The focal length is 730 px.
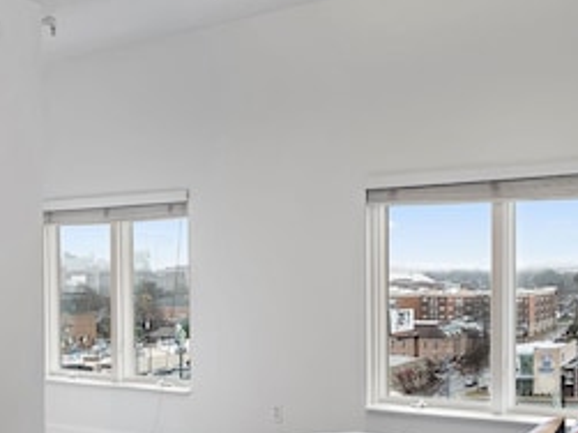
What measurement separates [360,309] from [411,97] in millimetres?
1272

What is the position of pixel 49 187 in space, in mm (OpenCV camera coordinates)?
(-1860, -210, 5804)

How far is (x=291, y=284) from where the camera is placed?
4588mm

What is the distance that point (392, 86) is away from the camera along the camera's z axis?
4.32 metres

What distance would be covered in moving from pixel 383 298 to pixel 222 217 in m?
1.24

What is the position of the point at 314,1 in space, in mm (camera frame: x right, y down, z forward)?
(164, -1309, 4594)

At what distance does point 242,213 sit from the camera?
4.81 meters

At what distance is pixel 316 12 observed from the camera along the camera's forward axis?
4.60m

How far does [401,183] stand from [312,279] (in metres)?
0.83

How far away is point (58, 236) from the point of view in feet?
19.5

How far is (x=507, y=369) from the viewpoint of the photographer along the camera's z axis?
3992mm

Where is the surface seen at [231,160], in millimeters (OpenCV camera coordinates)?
(-372, -361, 4878)

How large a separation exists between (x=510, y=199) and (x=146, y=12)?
2.56 metres

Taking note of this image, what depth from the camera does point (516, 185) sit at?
393cm

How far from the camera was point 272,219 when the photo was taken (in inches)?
185

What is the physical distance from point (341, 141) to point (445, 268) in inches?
38.9

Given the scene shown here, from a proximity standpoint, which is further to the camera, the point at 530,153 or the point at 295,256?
the point at 295,256

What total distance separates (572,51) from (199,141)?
2.43 meters

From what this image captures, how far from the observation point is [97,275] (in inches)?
226

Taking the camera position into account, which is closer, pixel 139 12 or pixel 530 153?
pixel 530 153
